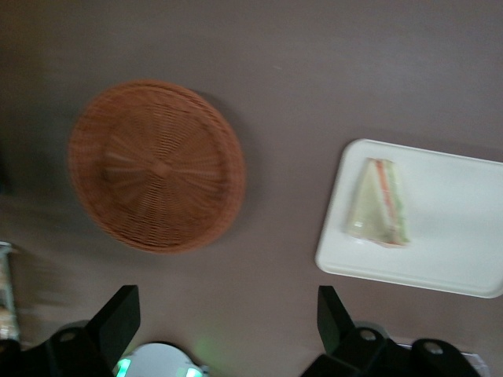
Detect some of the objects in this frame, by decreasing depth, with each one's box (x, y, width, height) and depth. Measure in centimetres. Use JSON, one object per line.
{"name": "wrapped sandwich", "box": [346, 159, 63, 88], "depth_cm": 55.3}
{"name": "white rectangular tray", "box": [316, 139, 187, 159], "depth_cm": 54.2}
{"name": "brown wicker basket", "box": [68, 80, 177, 173], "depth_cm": 53.9}

